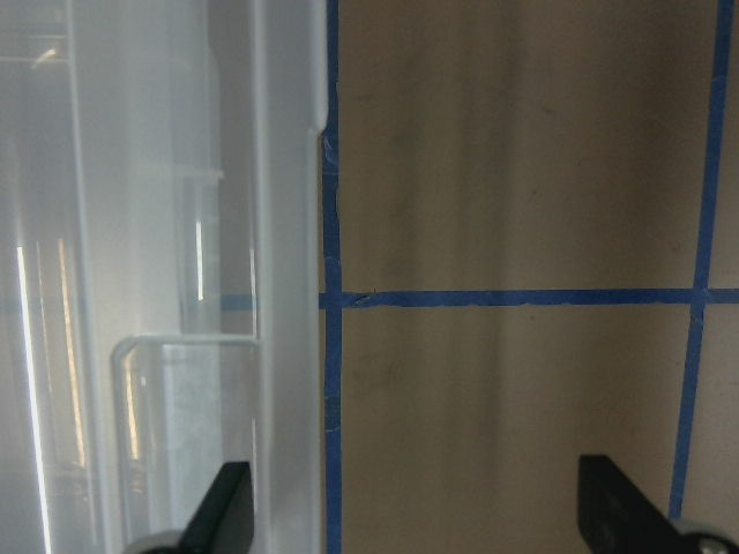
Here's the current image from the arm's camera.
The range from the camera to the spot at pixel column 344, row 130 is 311 millimetres.
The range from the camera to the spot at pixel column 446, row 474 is 351 millimetres.
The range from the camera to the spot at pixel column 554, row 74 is 315 millimetres.
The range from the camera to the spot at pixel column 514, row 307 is 336 millimetres.
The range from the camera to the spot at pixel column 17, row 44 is 270 millimetres.
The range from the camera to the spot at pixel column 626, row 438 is 356 millimetres.
